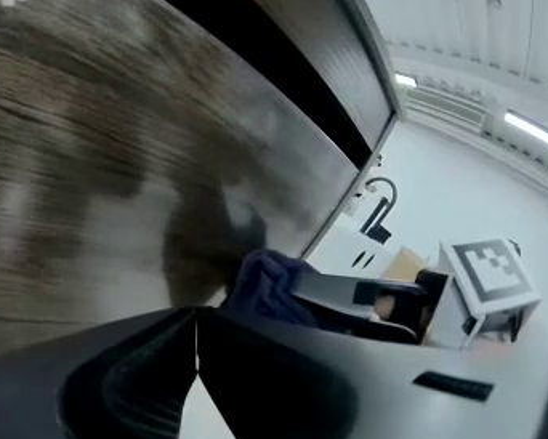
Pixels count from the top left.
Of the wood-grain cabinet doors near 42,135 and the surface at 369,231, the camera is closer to the wood-grain cabinet doors near 42,135.
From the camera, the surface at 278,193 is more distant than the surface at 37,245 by 10.6 centimetres.
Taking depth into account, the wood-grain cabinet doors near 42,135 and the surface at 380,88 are 25.1 centimetres apart.
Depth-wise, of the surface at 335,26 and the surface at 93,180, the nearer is the surface at 93,180.
